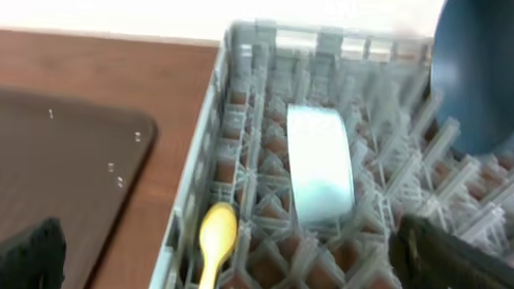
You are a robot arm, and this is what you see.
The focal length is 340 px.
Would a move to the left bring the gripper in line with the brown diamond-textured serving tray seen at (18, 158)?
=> yep
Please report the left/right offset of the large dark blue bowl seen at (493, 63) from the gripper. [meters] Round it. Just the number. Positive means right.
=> 0.29
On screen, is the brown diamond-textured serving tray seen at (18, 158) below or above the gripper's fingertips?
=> above
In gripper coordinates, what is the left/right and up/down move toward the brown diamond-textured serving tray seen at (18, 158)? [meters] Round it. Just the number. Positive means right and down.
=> (-0.26, 0.14)
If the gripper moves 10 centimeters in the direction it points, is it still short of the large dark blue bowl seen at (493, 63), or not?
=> yep
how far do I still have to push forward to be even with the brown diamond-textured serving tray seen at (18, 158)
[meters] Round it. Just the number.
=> 0.28
